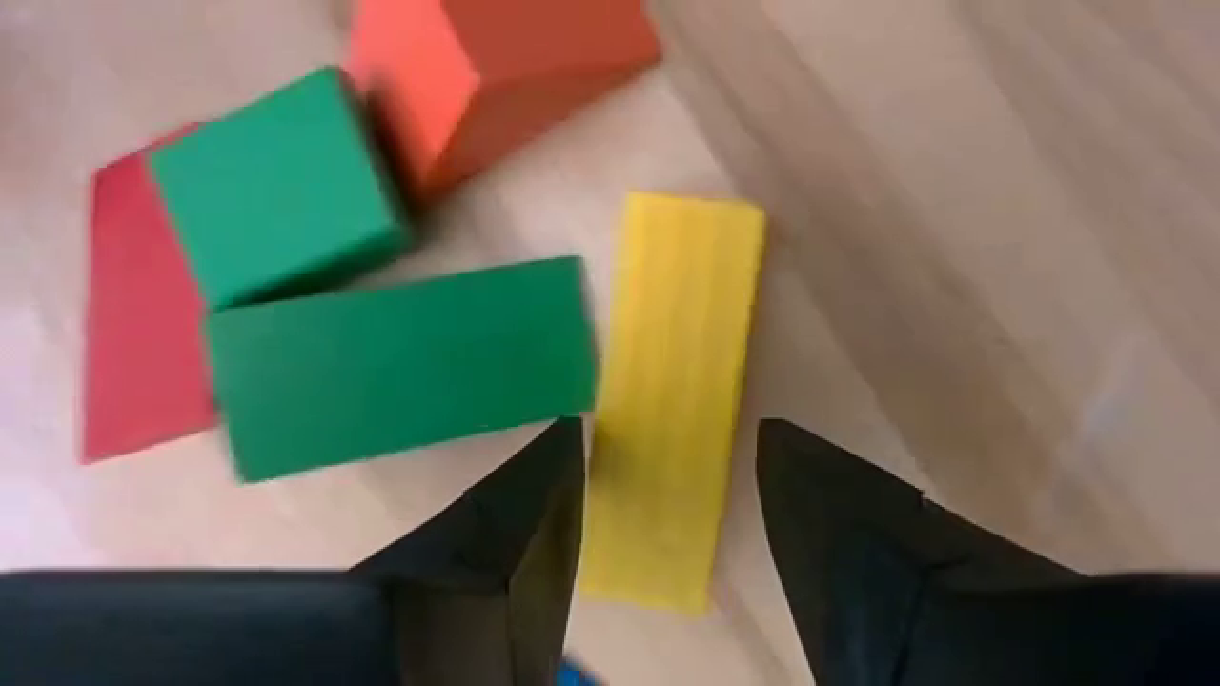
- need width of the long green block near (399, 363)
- 1.1 inches.
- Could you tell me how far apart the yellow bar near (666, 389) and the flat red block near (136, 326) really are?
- 3.7 inches.
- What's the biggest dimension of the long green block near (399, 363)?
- 2.5 inches.
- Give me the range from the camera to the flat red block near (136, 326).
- 4.2 inches.
